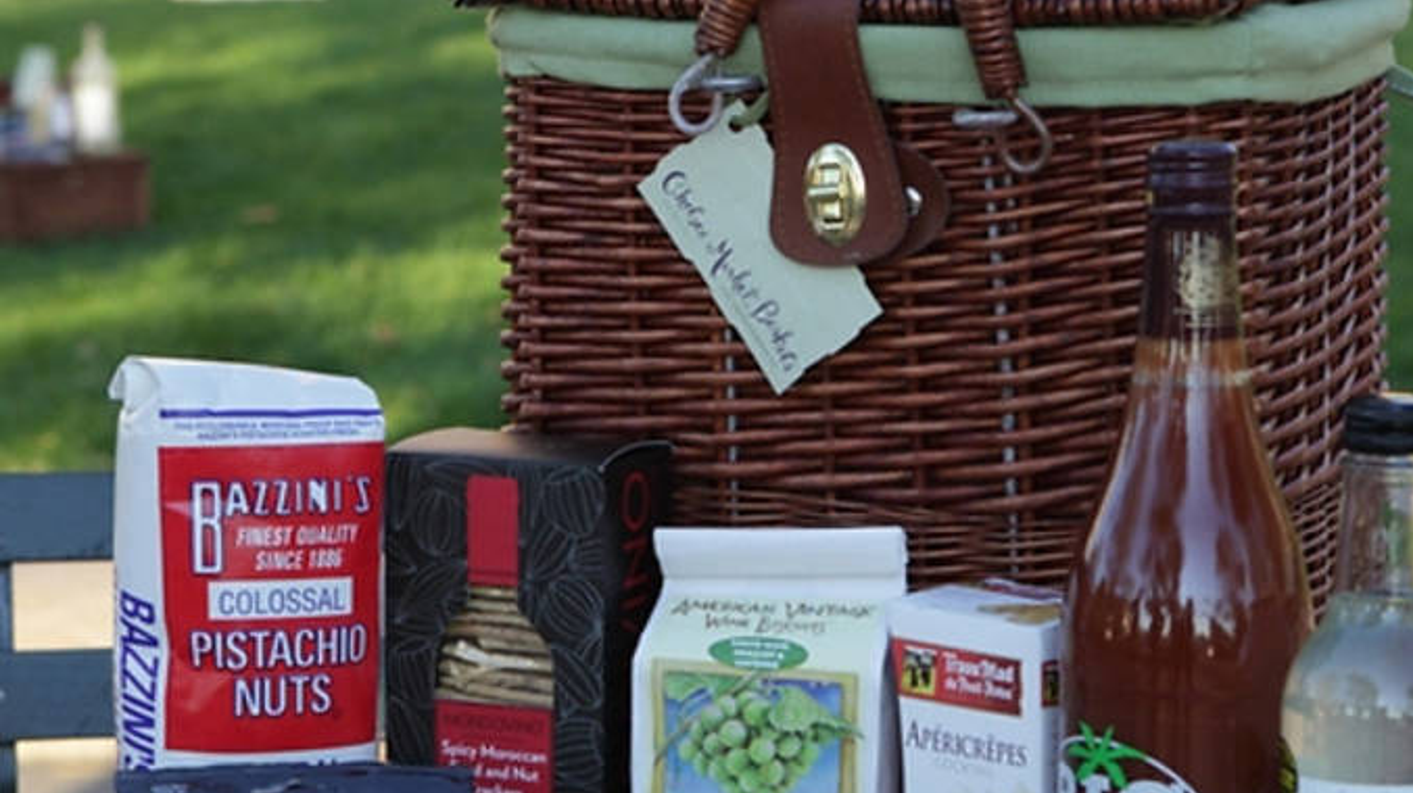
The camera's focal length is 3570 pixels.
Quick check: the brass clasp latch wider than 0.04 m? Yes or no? no
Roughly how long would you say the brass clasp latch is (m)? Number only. 0.04
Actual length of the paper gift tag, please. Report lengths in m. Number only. 0.10
